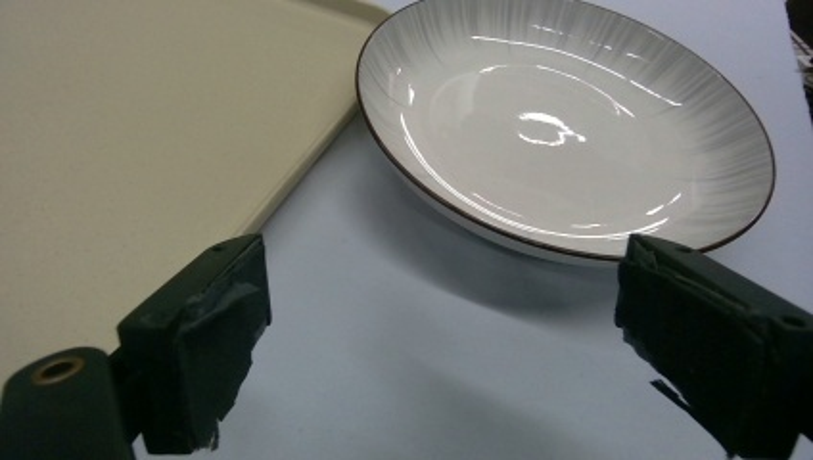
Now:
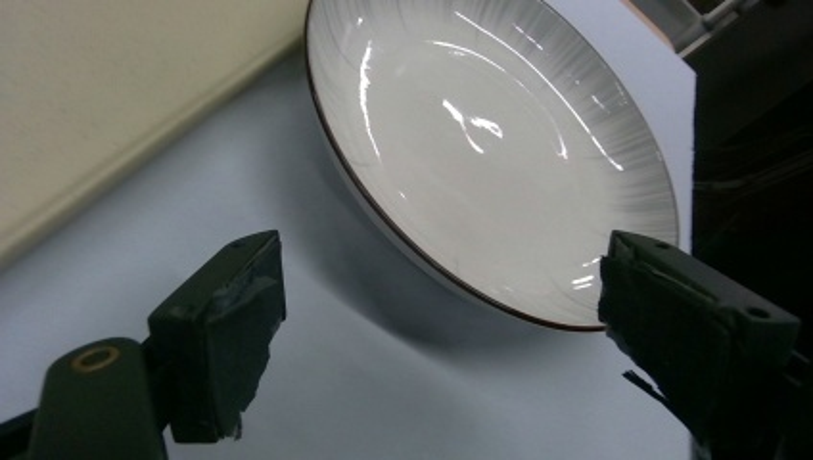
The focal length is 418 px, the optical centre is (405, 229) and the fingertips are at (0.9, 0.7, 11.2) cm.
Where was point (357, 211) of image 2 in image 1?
[435, 216]
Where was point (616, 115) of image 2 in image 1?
[672, 65]
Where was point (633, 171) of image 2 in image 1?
[707, 110]
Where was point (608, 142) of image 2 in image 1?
[673, 92]
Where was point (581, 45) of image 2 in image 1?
[612, 17]
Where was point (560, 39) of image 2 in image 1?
[589, 21]
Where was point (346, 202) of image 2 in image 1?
[424, 211]
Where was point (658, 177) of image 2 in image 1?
[736, 106]
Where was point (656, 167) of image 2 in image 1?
[731, 98]
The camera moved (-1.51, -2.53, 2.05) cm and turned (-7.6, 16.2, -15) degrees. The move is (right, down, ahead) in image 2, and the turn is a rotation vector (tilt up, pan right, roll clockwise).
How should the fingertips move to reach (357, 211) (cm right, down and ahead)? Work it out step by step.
Same point in image 1: (435, 216)
Lens distortion: small
Without the rotation = (435, 216) rotated by (7.6, -16.2, 15) degrees = (326, 152)
Shift in y = 152 − 211 = -59 px
Pixels from centre = 152 − 229 = -77 px
Depth = (focal length × move down − pixels from centre × move ahead) ÷ shift = (418 × (-2.53) − (-77) × 2.05) ÷ (-59) = (-1057.54 − (-157.85)) ÷ (-59) = -899.69 ÷ (-59) = 15.2 cm
Right of the camera = (x − centre x) × depth ÷ focal length = (357 − 405) × 15.2 ÷ 418 = -1.7 cm
Down from the camera = (y − centre y) × depth ÷ focal length = (211 − 229) × 15.2 ÷ 418 = -0.7 cm
From the fingertips = (right, down, depth) − fingertips = (-1.7, -0.7, 15.2) − (0.9, 0.7, 11.2) = (-2.6, -1.4, 4.0) cm
Between the fingers? no
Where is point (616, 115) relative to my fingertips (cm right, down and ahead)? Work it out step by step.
Same point in image 1: (672, 65)
Lens distortion: small
Without the rotation = (672, 65) rotated by (7.6, -16.2, 15) degrees = (572, 81)
Shift in x = 572 − 616 = -44 px
Pixels from centre = 572 − 405 = 167 px
Depth = (focal length × move right − pixels from centre × move ahead) ÷ shift = (418 × (-1.51) − 167 × 2.05) ÷ (-44) = (-631.18 − 342.35) ÷ (-44) = -973.53 ÷ (-44) = 22.1 cm
Right of the camera = (x − centre x) × depth ÷ focal length = (616 − 405) × 22.1 ÷ 418 = 11.2 cm
Down from the camera = (y − centre y) × depth ÷ focal length = (115 − 229) × 22.1 ÷ 418 = -6.0 cm
From the fingertips = (right, down, depth) − fingertips = (11.2, -6.0, 22.1) − (0.9, 0.7, 11.2) = (10.3, -6.7, 10.9) cm
Between the fingers? no
